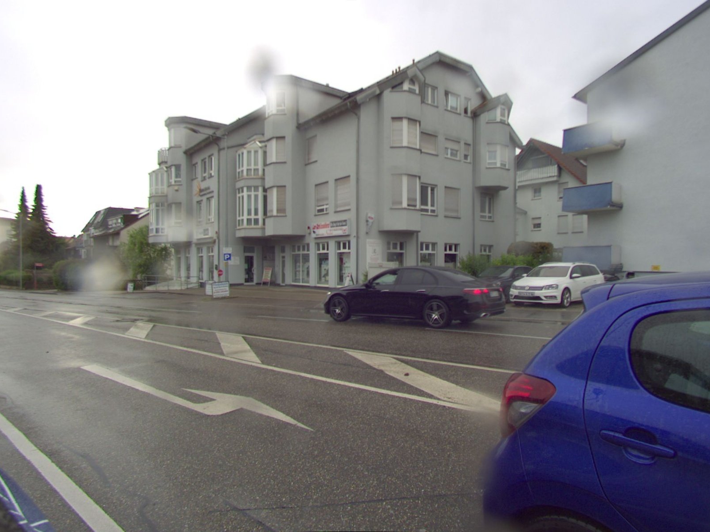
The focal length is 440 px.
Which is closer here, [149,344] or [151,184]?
[149,344]

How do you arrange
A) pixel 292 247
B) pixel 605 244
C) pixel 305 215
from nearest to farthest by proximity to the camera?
pixel 605 244
pixel 305 215
pixel 292 247

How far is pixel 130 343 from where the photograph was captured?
30.5ft

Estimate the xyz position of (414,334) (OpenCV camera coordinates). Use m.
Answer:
(1.25, 1.42, 9.40)

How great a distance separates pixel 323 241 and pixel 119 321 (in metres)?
12.8

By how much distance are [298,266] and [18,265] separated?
251ft

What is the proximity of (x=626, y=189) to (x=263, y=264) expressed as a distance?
69.9ft

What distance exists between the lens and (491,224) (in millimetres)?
28525

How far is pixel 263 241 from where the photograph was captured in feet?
98.9

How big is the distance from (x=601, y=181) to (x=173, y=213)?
27742 mm

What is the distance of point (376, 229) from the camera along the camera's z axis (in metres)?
22.6

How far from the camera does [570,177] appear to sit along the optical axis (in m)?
37.3

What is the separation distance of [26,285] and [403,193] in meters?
48.3

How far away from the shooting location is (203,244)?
98.9 ft

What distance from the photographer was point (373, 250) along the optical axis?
73.7 feet

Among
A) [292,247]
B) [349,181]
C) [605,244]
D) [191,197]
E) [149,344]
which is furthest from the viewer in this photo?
[191,197]

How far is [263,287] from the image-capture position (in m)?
28.9

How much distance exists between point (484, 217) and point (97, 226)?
63547mm

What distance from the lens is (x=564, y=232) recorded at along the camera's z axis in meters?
37.8

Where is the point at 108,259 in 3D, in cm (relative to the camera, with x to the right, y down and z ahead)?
(-2595, -68, 4658)

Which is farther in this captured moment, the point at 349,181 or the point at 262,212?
the point at 262,212

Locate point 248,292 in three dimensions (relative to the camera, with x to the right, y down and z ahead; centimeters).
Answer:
(-619, 152, 2563)

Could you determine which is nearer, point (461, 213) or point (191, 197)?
point (461, 213)
